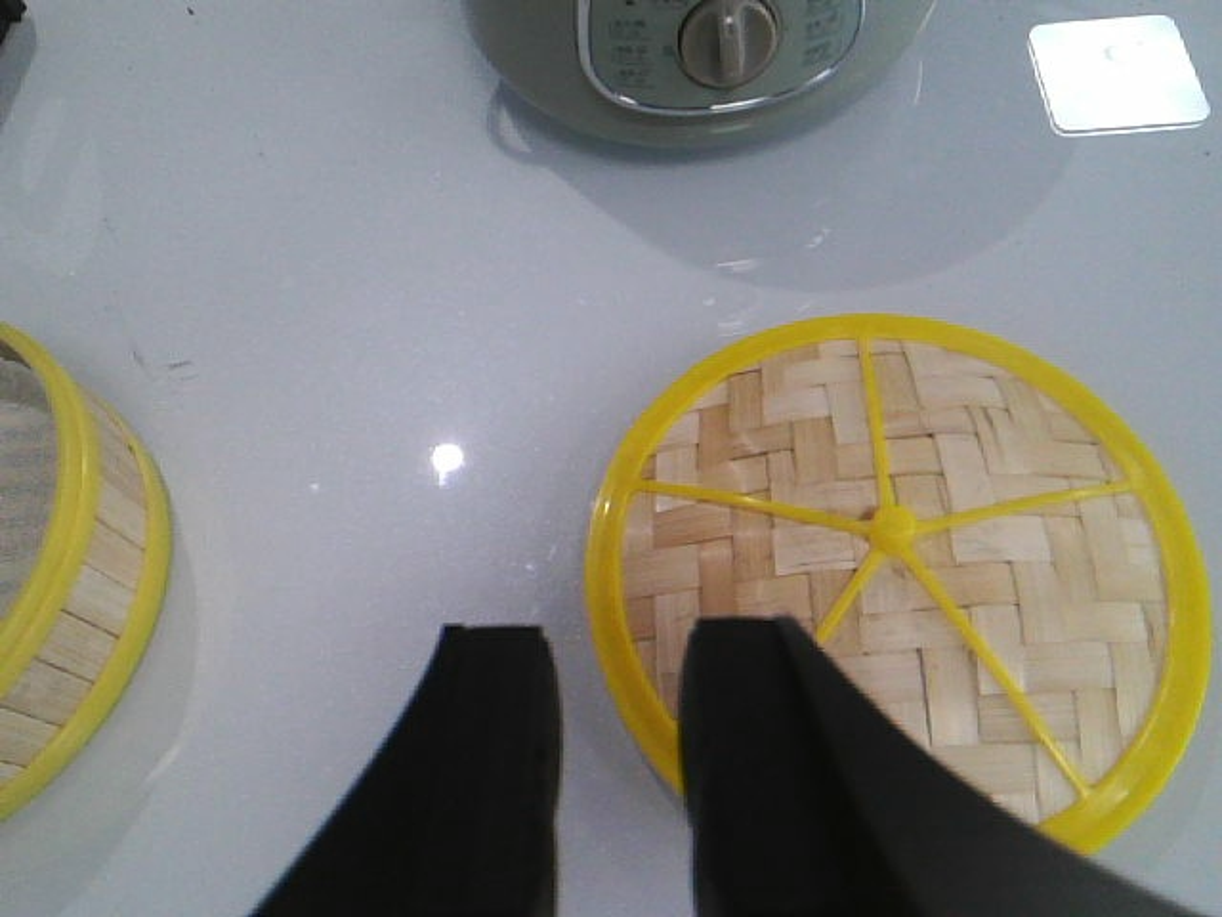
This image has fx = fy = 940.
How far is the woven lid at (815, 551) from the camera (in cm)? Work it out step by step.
Physical size: about 21.5 cm
Edges: (597, 514), (1205, 619)
Apparent size = sqrt((1205 - 597)^2 + (619 - 514)^2) = 617 px
Depth = focal length * physical size / apparent size = 940 * 21.5 / 617 = 32.8 cm
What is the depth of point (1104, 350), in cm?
40.4
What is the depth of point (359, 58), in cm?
54.4
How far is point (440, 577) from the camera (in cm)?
38.3
